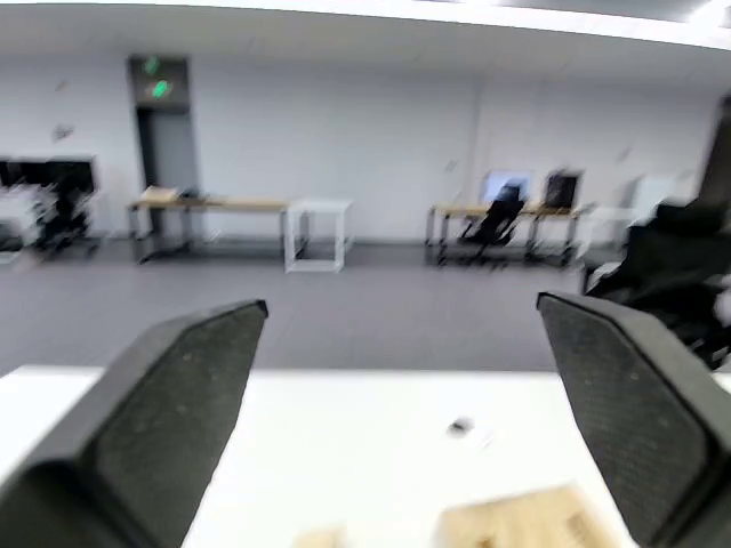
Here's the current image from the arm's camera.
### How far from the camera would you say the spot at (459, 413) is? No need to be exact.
43 centimetres

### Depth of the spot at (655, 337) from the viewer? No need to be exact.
6 centimetres

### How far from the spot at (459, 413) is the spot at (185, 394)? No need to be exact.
41 centimetres

